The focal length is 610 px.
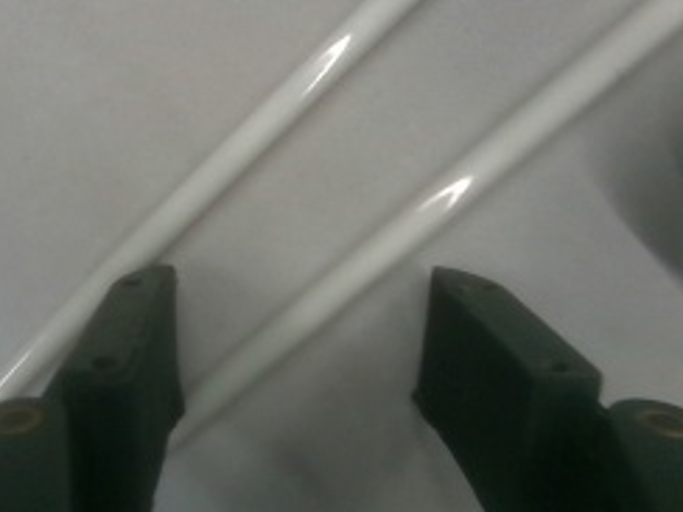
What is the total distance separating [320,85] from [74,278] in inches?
2.18

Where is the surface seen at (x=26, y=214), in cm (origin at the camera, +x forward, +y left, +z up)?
(10.1, 5.6, 0.8)

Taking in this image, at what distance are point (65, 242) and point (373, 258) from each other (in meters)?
0.055

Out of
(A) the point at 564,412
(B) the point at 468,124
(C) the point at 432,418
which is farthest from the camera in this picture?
(B) the point at 468,124

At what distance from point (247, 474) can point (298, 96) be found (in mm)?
68

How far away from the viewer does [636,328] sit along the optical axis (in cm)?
11.8

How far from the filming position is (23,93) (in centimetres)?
10.0

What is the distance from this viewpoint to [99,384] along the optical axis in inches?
2.37

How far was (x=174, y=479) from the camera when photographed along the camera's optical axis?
0.105m

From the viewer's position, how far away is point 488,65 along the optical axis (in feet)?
0.371

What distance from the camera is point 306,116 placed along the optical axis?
0.355ft

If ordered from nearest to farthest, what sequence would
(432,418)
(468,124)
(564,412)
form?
(564,412) < (432,418) < (468,124)

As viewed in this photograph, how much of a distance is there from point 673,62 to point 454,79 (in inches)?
1.53

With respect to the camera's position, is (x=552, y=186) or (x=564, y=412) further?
(x=552, y=186)

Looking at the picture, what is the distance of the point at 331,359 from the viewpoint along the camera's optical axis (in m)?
0.109

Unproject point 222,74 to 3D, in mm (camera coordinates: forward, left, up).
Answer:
(106, 21, 32)

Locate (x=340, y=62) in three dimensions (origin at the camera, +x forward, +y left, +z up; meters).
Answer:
(0.109, 0.001, 0.034)

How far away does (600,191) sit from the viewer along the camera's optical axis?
0.116 m

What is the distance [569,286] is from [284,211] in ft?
0.173

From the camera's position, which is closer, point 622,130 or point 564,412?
point 564,412

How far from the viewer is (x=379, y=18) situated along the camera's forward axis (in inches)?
4.33

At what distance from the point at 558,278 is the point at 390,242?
0.101ft
